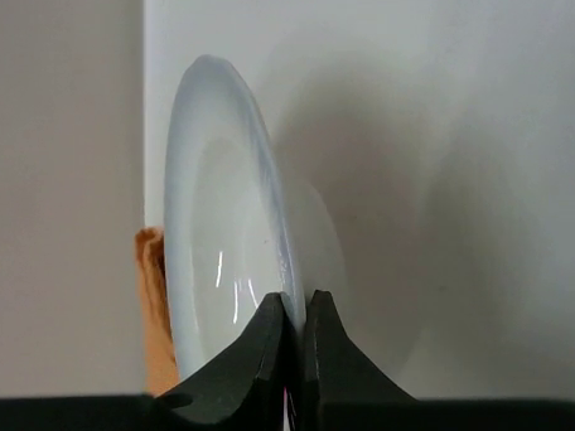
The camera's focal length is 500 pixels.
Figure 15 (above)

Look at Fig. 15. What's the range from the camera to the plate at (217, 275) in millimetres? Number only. 243
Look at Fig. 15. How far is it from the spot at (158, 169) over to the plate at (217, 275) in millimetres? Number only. 258
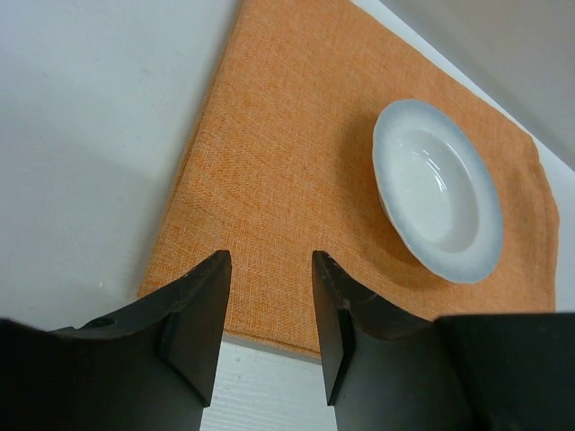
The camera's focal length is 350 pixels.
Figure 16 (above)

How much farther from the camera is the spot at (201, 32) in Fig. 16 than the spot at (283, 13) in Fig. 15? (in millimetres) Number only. 49
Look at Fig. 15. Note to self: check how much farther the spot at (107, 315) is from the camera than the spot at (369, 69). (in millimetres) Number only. 457
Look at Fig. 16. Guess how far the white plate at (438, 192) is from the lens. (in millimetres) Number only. 369
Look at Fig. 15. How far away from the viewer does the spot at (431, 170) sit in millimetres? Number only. 166
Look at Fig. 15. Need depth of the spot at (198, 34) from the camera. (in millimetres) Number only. 337
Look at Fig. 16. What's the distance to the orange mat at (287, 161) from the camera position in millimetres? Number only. 280
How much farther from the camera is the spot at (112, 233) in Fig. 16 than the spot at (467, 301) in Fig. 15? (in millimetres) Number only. 47
